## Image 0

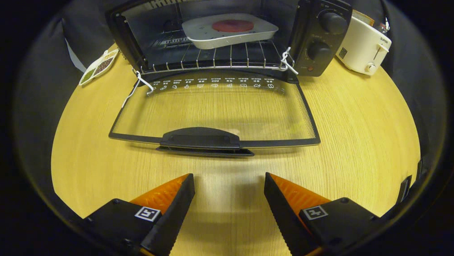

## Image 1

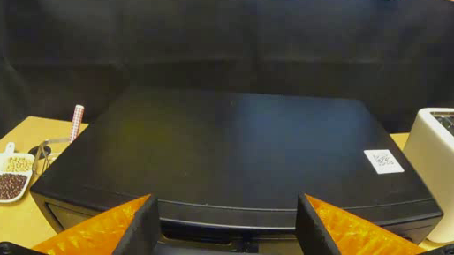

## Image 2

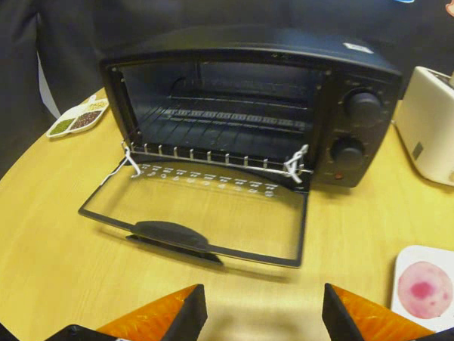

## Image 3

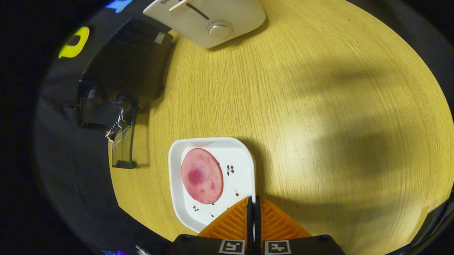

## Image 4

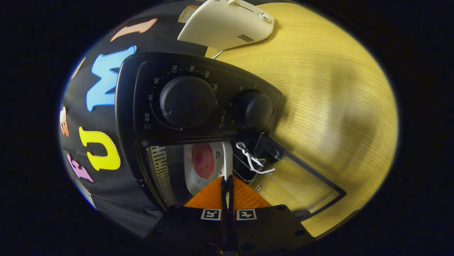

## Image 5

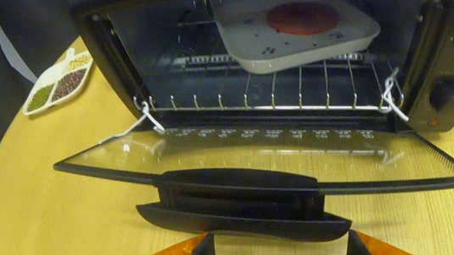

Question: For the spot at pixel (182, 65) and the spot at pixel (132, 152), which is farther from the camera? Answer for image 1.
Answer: The spot at pixel (182, 65) is further away.

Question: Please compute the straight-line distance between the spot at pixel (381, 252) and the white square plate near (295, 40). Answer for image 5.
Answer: About 21.5 centimetres apart.

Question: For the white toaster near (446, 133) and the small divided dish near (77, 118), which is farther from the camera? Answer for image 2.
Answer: It would be the small divided dish.

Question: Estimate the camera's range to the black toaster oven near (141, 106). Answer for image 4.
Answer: Its depth is about 6.0 centimetres.

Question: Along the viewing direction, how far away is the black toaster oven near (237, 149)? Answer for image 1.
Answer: It's 24.3 centimetres away.

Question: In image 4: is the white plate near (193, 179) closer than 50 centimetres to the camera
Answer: Yep.

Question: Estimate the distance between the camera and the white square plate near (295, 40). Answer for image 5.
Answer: It's about 23.9 centimetres away.

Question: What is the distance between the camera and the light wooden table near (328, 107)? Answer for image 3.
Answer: The depth is 11.1 centimetres.

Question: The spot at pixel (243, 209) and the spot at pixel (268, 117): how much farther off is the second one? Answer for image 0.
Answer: The spot at pixel (268, 117) sits 5.1 centimetres further back.

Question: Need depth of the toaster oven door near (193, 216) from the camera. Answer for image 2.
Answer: Somewhere near 30.9 centimetres.

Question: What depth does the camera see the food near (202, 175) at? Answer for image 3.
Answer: About 17.9 centimetres.

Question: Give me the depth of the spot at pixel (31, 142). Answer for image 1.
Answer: Its depth is about 48.1 centimetres.

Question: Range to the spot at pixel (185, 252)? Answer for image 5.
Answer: Roughly 12.6 centimetres.

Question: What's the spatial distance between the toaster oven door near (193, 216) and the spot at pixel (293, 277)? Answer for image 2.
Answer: Roughly 15.2 centimetres.

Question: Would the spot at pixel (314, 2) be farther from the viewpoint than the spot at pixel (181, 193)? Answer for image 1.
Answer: Yep.

